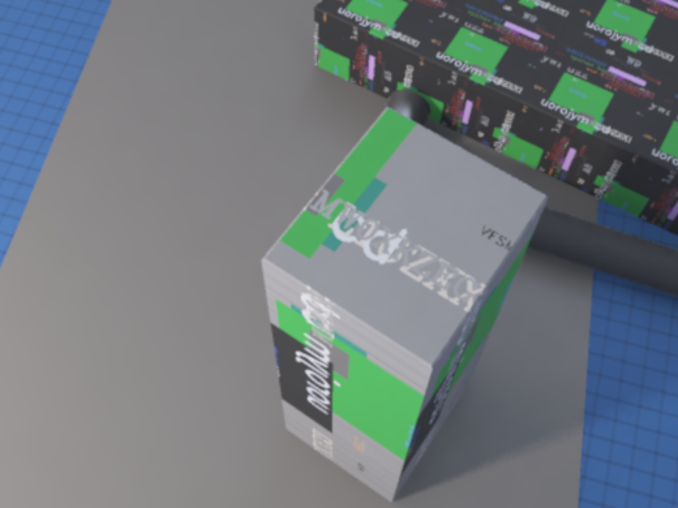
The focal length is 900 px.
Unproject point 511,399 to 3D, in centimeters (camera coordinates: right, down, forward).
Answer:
(9.1, 7.6, 47.4)

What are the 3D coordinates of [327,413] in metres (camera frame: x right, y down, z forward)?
(-0.005, 0.069, 0.390)

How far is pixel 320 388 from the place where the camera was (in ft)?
1.203

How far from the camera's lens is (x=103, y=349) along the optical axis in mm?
484

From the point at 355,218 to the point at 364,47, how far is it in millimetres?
258

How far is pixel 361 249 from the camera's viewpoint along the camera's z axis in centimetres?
29.1

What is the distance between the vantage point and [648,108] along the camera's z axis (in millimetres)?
493

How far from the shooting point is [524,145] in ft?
1.721

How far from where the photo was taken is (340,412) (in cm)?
37.5

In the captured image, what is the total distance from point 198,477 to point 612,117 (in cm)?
29.1

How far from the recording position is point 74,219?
520 mm

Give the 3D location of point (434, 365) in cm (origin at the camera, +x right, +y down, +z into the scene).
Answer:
(2.9, 3.4, 27.5)

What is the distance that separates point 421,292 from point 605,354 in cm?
23.7

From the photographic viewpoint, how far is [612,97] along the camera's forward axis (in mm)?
497

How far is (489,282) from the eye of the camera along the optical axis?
287 millimetres
